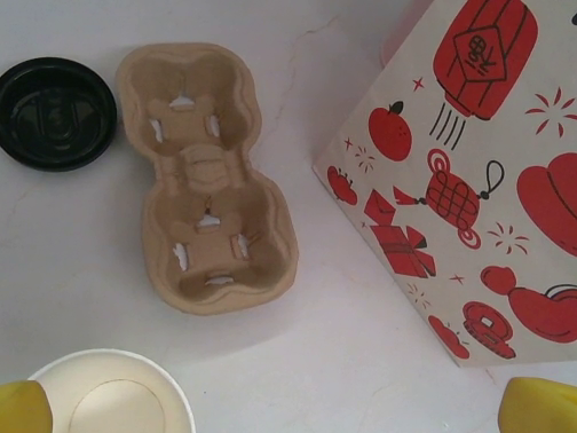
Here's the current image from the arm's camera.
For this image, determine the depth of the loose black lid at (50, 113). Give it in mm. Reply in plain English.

It's roughly 344 millimetres from the lens.

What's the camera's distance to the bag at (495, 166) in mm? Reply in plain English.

The depth is 240 millimetres.

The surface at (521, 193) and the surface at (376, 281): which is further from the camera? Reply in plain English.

The surface at (376, 281) sits farther back.

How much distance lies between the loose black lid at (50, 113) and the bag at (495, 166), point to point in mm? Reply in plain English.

315 millimetres or so.

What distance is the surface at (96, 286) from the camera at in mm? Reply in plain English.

Somewhere near 316 millimetres.

